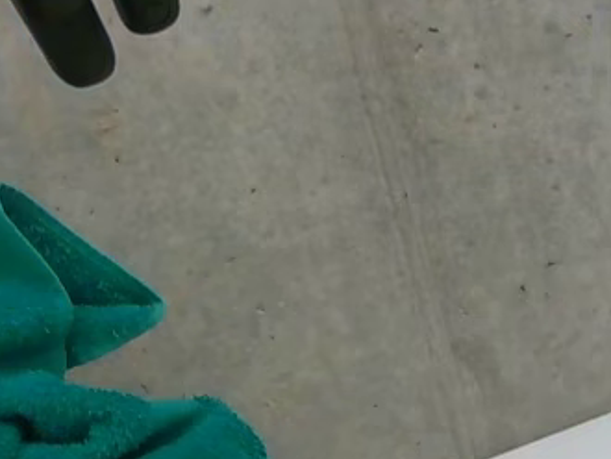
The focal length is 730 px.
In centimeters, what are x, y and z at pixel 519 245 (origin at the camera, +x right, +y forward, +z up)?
(21.7, 72.4, -1.6)

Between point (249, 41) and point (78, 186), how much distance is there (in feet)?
0.665

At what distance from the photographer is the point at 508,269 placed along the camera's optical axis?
2.369 ft

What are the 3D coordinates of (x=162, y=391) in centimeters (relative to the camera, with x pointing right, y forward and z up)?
(-12.8, 66.6, -14.6)

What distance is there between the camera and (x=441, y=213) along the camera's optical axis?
2.333 feet

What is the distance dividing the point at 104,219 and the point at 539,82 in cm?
44.7

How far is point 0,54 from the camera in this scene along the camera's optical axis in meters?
0.647

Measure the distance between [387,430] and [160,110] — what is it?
0.370 meters

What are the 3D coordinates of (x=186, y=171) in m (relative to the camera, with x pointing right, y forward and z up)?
(-0.108, 0.671, 0.053)

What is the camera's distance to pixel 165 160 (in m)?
0.668

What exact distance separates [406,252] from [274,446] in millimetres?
221

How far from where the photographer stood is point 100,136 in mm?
659

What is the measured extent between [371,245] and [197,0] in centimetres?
27.9

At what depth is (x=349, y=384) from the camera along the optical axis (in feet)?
2.277

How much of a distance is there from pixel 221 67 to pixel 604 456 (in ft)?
1.631

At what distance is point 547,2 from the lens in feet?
2.400

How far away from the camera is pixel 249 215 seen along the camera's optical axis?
2.231 feet

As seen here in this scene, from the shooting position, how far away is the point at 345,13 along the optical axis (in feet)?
2.286
